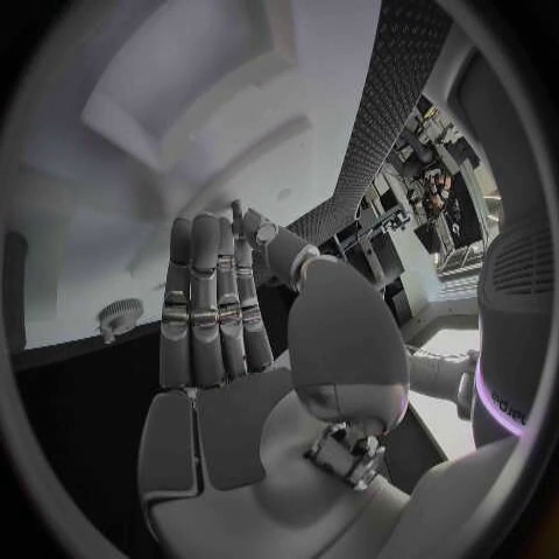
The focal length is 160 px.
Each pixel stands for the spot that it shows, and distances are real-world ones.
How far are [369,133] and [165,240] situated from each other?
0.228 meters

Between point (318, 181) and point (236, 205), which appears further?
point (318, 181)

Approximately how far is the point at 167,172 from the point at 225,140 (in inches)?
1.40

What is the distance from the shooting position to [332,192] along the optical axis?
227mm

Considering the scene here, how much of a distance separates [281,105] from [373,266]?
49.56 inches

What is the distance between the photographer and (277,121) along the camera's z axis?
76 millimetres

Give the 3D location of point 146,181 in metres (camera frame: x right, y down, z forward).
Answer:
(-0.070, -0.042, 0.060)

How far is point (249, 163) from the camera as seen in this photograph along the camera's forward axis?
9.6 centimetres

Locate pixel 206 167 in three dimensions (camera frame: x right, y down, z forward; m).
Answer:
(-0.041, -0.054, 0.080)

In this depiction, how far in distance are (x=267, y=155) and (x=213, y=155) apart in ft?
0.126

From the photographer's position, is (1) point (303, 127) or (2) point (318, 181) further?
(2) point (318, 181)

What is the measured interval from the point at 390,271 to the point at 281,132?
137.3 cm

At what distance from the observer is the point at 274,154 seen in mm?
98

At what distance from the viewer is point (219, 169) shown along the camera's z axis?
8.7cm

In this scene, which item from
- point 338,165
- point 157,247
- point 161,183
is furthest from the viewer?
point 338,165

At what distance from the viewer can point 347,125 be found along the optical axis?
0.103m

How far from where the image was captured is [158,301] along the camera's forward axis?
19.7cm

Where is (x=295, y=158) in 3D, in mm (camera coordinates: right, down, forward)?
(17, -78, 113)

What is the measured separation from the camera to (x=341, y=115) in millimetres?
91

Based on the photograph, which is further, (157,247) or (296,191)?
(296,191)

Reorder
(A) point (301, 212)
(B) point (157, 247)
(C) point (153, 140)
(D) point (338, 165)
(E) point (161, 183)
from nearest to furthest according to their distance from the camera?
(C) point (153, 140) → (E) point (161, 183) → (B) point (157, 247) → (D) point (338, 165) → (A) point (301, 212)

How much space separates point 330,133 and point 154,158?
129 millimetres

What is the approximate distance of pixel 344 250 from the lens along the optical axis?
1149 mm
